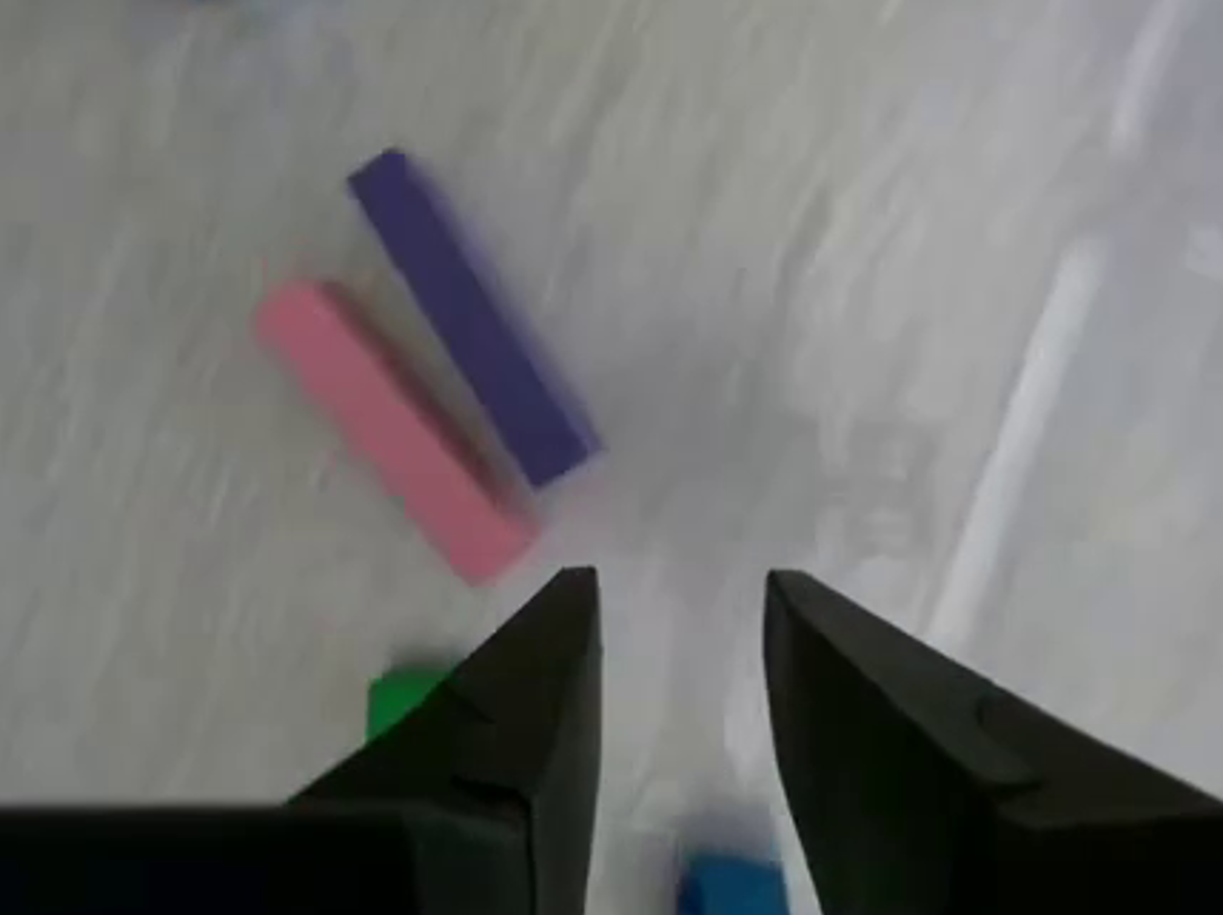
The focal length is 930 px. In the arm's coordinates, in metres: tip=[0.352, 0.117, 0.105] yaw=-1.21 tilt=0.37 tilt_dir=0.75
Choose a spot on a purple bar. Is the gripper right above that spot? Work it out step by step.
Purple bar: at (474, 320)
Going straight down, the gripper lands at: (700, 532)
Offset right in the image ≈ -0.046 m
Offset up in the image ≈ 0.045 m
Image right, in the arm's axes = (cos(yaw), sin(yaw)) = (cos(-1.21), sin(-1.21)) = (0.353, -0.936)
Image up, in the arm's axes = (-sin(yaw), cos(yaw)) = (0.936, 0.353)
Move = offset right × image right + offset up × image up = -0.046 × (0.353, -0.936) + 0.045 × (0.936, 0.353) = (0.026, 0.059) m
New position = tip + move = (0.352, 0.117) + (0.026, 0.059) = (0.378, 0.176) m
Length of the move = √(0.026² + 0.059²) = 0.064 m
Lined up (within 0.02 m)? 0.064 ≥ 0.02, so no
